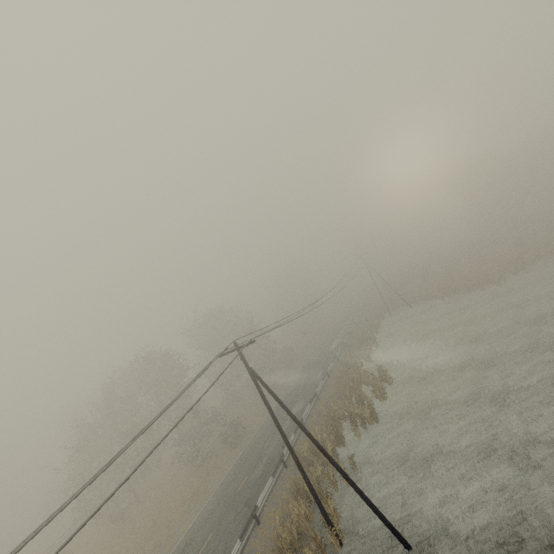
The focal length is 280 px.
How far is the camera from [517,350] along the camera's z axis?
23.1 meters

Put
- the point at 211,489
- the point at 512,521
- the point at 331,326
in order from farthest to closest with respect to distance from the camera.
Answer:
1. the point at 331,326
2. the point at 211,489
3. the point at 512,521

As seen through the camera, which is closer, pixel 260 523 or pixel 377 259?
pixel 260 523

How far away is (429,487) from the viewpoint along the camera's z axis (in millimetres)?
15797

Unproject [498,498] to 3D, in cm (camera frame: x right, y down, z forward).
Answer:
(1075, 1075, 1347)

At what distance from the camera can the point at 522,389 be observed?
18922 mm

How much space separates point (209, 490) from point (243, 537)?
10449 millimetres

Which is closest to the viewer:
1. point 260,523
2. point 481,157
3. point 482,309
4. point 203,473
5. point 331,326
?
point 260,523

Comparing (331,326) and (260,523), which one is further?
(331,326)

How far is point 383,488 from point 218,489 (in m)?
16.2

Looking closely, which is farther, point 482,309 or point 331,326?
point 331,326

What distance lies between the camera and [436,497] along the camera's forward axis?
1508 cm

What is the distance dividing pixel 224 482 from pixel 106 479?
13.3 meters

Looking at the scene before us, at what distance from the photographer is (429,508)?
48.2 ft

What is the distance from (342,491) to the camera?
61.5 ft
